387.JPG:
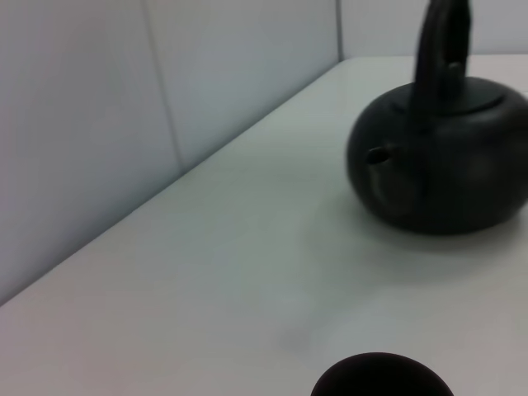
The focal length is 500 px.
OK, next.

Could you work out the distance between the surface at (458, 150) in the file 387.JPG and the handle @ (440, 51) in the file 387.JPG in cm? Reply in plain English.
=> Going straight from the surface at (458, 150) in the file 387.JPG to the handle @ (440, 51) in the file 387.JPG covers 6.0 centimetres.
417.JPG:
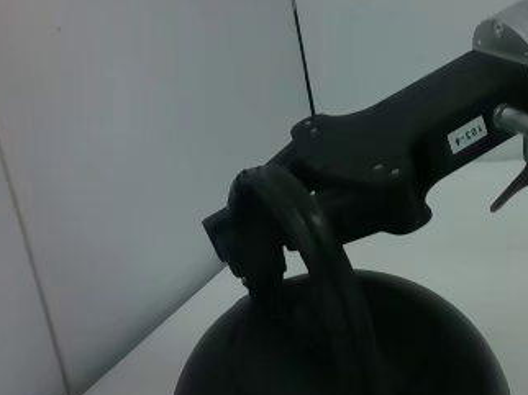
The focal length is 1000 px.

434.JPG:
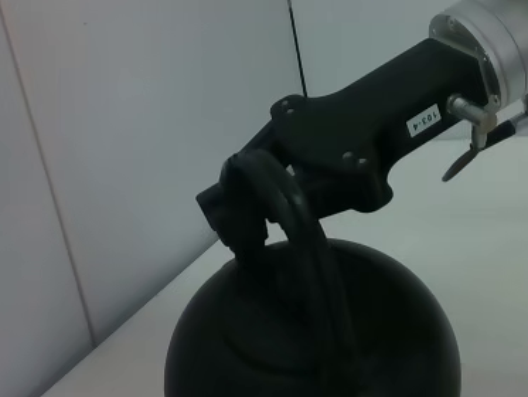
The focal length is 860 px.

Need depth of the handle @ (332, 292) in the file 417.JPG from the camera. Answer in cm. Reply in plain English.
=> In camera coordinates, the handle @ (332, 292) in the file 417.JPG has a depth of 34.0 centimetres.
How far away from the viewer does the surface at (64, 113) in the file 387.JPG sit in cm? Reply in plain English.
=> Measured from the camera, the surface at (64, 113) in the file 387.JPG is 39.9 centimetres away.
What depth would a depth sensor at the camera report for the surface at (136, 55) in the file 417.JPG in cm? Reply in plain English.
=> The estimated depth of the surface at (136, 55) in the file 417.JPG from the camera is 69.5 centimetres.
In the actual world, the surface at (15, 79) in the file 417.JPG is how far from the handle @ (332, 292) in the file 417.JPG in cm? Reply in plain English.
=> From the surface at (15, 79) in the file 417.JPG to the handle @ (332, 292) in the file 417.JPG it is 31.5 centimetres.
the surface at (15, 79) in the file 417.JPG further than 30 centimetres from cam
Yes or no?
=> yes
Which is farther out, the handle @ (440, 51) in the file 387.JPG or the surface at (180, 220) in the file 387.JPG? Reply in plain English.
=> Of the handle @ (440, 51) in the file 387.JPG and the surface at (180, 220) in the file 387.JPG, the one with the larger depth is the surface at (180, 220) in the file 387.JPG.
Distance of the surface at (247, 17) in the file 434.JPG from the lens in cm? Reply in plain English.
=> The surface at (247, 17) in the file 434.JPG is at a depth of 82.2 centimetres.
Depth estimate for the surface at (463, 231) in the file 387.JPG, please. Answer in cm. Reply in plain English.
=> The estimated depth of the surface at (463, 231) in the file 387.JPG from the camera is 33.8 centimetres.
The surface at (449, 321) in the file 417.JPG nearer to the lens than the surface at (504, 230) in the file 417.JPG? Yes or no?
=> yes
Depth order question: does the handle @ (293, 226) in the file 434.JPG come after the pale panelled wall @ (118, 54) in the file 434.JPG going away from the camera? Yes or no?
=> no
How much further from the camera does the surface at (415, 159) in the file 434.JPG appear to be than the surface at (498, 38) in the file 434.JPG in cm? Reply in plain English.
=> The offset in depth of the surface at (415, 159) in the file 434.JPG relative to the surface at (498, 38) in the file 434.JPG is 48.7 centimetres.
